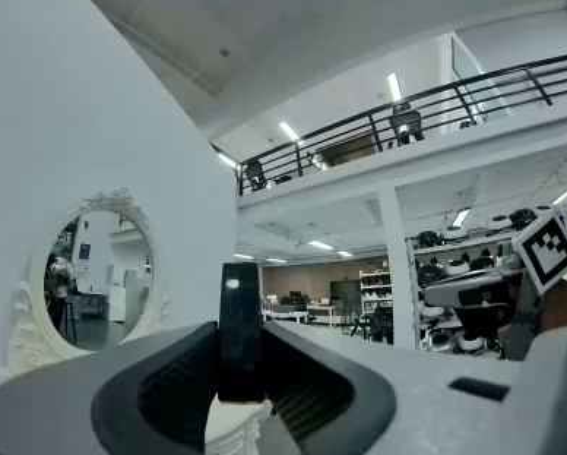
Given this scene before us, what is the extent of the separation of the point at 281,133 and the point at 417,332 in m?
5.398

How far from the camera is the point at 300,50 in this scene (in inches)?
143.41

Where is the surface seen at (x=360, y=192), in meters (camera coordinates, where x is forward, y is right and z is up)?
(2.928, 1.026, 0.456)

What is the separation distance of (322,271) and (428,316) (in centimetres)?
478.9

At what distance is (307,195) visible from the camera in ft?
10.954

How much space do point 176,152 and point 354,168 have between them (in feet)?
7.958

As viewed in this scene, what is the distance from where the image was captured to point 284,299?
663.0 cm

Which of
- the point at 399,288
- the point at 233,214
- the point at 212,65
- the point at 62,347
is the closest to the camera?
the point at 62,347

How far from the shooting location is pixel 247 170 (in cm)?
438.1

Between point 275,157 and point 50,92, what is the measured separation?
3.813 metres

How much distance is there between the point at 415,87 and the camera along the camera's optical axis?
4.531m

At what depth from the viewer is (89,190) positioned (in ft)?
2.101

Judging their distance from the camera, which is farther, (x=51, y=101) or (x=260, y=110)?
(x=260, y=110)

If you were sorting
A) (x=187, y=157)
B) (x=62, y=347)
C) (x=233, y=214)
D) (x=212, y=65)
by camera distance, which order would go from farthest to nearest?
(x=212, y=65) → (x=233, y=214) → (x=187, y=157) → (x=62, y=347)

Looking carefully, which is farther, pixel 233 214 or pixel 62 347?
pixel 233 214

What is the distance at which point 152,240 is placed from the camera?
2.868ft

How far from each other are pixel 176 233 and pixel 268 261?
5.618 meters

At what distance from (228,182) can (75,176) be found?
102.2 centimetres

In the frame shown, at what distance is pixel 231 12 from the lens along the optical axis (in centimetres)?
297.7

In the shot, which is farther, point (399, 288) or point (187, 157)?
point (399, 288)

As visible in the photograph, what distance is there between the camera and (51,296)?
19.21 inches

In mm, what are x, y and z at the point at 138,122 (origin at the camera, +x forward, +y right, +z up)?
(886, -719, 544)

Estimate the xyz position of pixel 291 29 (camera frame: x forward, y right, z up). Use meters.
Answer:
(3.473, 0.350, 3.845)
